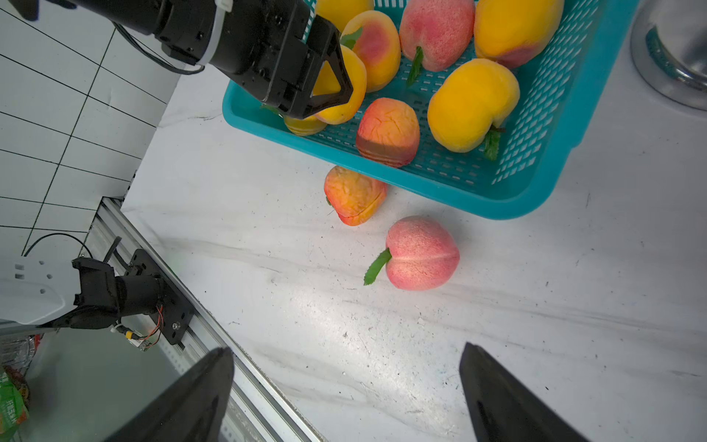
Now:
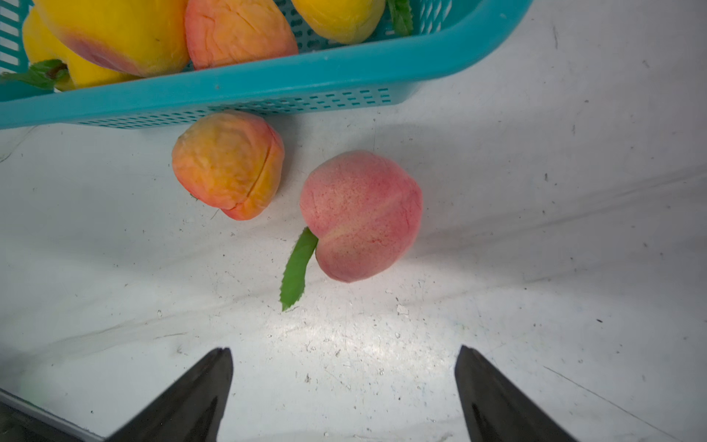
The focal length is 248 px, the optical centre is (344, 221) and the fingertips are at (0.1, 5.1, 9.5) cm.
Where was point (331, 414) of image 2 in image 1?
[352, 363]
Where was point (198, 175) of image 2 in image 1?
[340, 195]
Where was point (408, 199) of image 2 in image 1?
[450, 259]
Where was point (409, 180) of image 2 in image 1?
[455, 248]
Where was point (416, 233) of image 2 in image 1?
[448, 279]
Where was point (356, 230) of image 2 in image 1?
[416, 263]
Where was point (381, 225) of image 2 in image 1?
[429, 266]
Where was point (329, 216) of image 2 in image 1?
[404, 249]
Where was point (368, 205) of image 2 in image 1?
[427, 253]
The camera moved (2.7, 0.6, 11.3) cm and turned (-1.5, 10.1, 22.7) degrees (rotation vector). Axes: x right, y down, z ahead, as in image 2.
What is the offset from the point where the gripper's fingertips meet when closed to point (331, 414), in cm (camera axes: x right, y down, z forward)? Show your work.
In image 1: (352, 363)
Lens distortion: small
Without the rotation = (352, 363) rotated by (1.5, -10.1, -22.7) degrees = (361, 348)
Disparity in y = 348 − 414 = -66 px
Pixels from centre = 348 − 221 = 127 px
Depth = (focal length × move down − pixels from centre × move ahead) / disparity = (248 × 0.6 − 127 × 11.3) / (-66) = (148.8 − 1435.1) / (-66) = -1286.3 / (-66) = 19.5 cm
Right of the camera ≈ -1.0 cm
Down from the camera ≈ 14.2 cm
Offset = (right, down, depth) − fingertips = (-1.0, 14.2, 19.5) − (0.1, 5.1, 9.5) = (-1.1, 9.1, 10.0) cm
If I closed now, would that point be between the fingertips? no
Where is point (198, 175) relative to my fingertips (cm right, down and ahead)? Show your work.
In image 1: (340, 195)
Lens distortion: small
Without the rotation = (340, 195) rotated by (1.5, -10.1, -22.7) degrees = (285, 200)
Disparity in x = 285 − 198 = 87 px
Pixels from centre = 285 − 344 = -59 px
Depth = (focal length × move right − pixels from centre × move ahead) / disparity = (248 × 2.7 − (-59) × 11.3) / 87 = (669.6 − (-666.7)) / 87 = 1336.3 / 87 = 15.4 cm
Right of the camera ≈ -9.1 cm
Down from the camera ≈ -2.6 cm
Offset = (right, down, depth) − fingertips = (-9.1, -2.6, 15.4) − (0.1, 5.1, 9.5) = (-9.2, -7.7, 5.9) cm
If I closed now, would that point be between the fingertips? no
